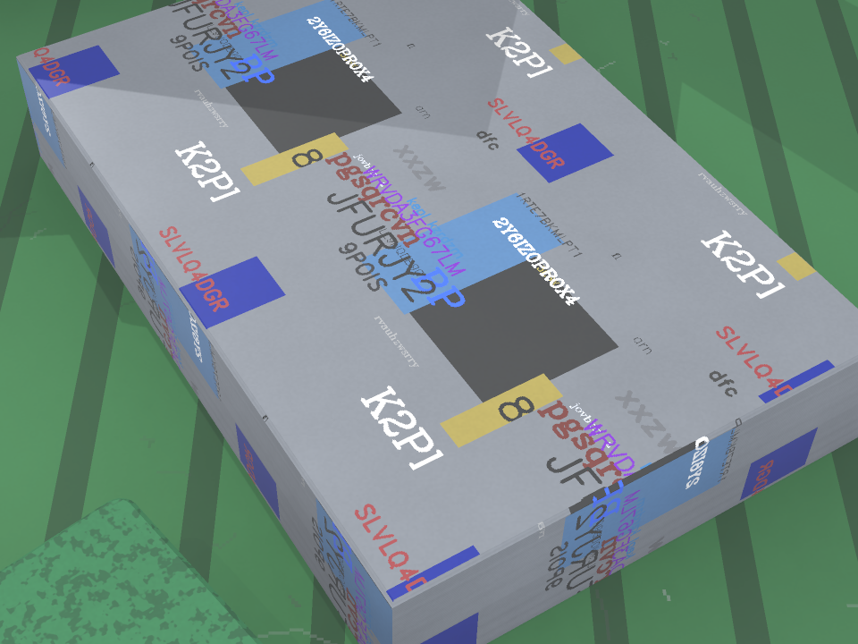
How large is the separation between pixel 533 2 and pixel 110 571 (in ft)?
0.703

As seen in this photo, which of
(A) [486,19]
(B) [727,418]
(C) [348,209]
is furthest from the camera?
(A) [486,19]

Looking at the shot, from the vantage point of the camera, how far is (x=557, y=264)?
279mm

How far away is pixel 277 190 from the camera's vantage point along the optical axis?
292 millimetres

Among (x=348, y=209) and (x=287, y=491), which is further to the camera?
(x=348, y=209)

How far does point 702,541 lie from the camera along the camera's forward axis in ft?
0.898

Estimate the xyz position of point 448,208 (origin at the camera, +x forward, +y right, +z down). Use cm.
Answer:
(28.9, 0.4, -2.3)

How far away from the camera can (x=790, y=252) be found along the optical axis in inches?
11.12

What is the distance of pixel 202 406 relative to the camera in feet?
0.964

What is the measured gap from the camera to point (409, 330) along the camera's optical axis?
0.877 feet

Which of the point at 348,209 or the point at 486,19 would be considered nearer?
the point at 348,209

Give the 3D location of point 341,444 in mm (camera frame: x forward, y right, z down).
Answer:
(249, -15, 21)

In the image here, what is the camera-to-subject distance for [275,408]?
25.5cm

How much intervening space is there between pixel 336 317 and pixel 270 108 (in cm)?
6.2

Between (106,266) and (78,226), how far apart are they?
15mm

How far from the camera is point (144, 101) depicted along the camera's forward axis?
310 millimetres

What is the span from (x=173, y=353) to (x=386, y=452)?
69mm

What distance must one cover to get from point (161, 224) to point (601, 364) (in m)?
0.091

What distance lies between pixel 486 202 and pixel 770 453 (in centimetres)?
7.5

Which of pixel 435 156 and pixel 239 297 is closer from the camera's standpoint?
pixel 239 297

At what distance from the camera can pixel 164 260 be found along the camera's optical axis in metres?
0.278

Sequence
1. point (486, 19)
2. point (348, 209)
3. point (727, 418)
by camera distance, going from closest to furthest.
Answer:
point (727, 418), point (348, 209), point (486, 19)

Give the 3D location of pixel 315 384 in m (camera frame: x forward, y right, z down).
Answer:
(0.258, -0.020, 0.011)
